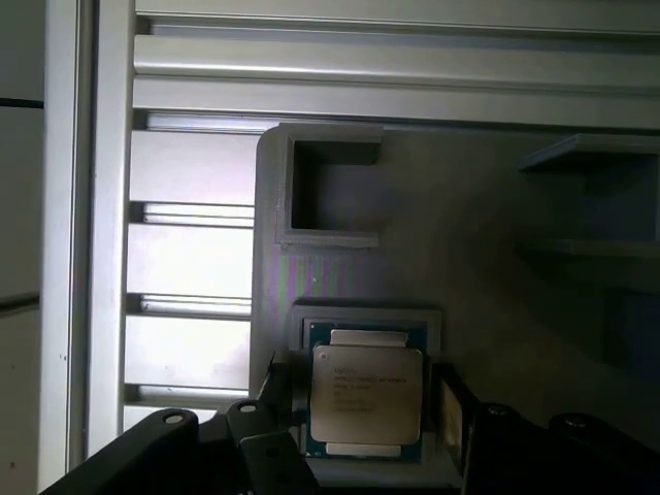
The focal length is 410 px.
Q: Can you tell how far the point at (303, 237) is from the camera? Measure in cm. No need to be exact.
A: 13 cm.
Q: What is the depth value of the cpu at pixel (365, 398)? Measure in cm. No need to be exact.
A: 16 cm.
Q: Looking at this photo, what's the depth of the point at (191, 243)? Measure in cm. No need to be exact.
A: 17 cm.
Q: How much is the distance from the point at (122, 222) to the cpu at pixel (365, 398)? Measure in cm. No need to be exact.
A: 13 cm.
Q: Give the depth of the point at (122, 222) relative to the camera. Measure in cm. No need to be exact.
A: 17 cm.
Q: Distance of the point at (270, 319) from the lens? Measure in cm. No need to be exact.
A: 17 cm.
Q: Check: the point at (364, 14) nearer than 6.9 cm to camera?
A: No.
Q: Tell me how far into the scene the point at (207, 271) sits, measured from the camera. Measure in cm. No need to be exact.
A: 17 cm.
